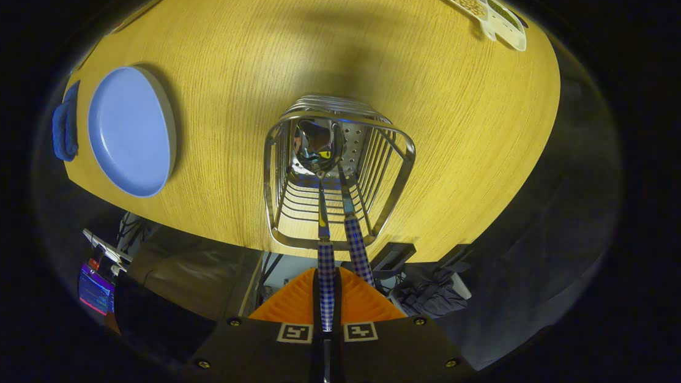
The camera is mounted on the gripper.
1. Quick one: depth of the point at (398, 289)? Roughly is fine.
35 in
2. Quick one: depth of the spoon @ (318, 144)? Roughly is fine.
7 in
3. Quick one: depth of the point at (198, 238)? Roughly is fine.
15 in
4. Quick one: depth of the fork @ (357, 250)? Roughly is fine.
5 in
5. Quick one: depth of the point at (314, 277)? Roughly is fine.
5 in
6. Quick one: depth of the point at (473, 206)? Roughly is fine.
11 in
